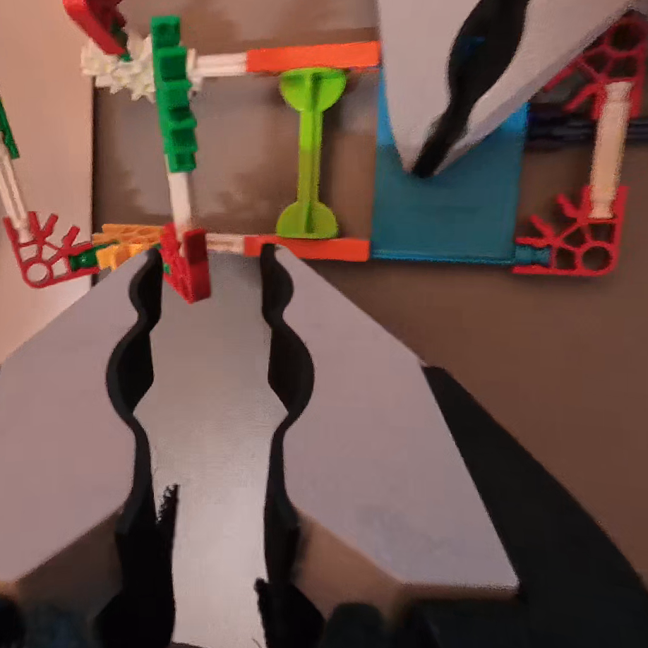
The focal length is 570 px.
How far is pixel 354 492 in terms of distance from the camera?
76 millimetres

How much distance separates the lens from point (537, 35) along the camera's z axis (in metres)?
0.129

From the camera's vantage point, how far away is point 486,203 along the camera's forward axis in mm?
169

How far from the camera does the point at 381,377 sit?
9.6 centimetres

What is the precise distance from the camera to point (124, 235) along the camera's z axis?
0.585 ft

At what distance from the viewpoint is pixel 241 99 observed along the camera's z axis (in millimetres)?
184
